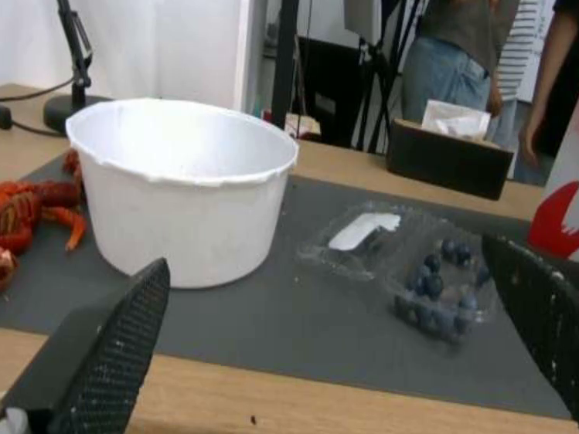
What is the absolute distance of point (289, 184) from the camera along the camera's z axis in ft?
2.005

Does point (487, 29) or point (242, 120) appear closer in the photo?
point (242, 120)

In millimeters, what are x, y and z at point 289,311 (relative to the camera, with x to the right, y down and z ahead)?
(0, 65, 345)

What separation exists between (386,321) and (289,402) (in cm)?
13.4

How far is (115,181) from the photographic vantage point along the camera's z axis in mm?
298

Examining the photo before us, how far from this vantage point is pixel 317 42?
277.0 centimetres

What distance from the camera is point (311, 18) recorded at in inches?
109.50

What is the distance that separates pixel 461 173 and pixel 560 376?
715mm

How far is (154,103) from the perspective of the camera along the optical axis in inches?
18.21

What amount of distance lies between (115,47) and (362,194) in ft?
1.873

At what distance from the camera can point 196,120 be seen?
0.486 meters

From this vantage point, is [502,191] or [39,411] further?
[502,191]

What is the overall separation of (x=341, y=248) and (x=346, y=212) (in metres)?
0.137

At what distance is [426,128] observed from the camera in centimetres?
74.6

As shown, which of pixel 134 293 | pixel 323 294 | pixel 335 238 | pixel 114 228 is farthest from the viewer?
pixel 335 238

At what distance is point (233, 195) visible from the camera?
31.1cm

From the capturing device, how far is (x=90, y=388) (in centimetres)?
7.2

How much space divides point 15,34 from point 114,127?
0.569 m

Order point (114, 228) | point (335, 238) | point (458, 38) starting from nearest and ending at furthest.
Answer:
point (114, 228)
point (335, 238)
point (458, 38)

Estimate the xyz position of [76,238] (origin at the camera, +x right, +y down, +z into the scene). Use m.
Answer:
(-0.210, 0.016, 0.371)

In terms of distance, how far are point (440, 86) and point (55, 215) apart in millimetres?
1063

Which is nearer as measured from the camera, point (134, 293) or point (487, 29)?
point (134, 293)

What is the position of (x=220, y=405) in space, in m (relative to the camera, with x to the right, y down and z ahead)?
(-0.047, 0.095, 0.252)
